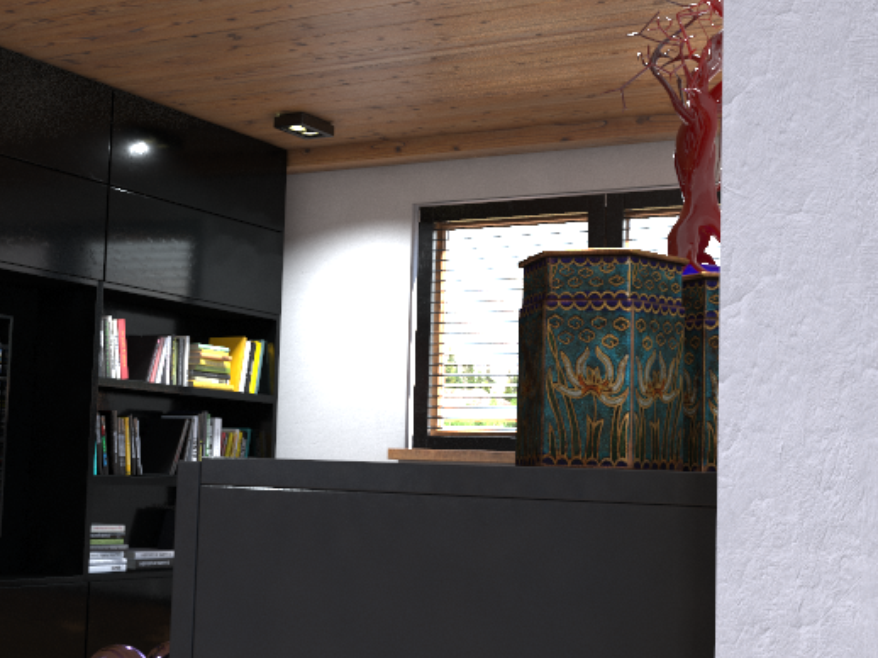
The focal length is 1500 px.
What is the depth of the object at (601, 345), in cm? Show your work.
Opposite edges: (601, 248), (601, 467)
Real size ≈ 13.7 cm
Size in pixels = 467 - 248 = 219 px
Depth = focal length · real size / size in pixels = 1500 · 13.7 / 219 = 93.8 cm
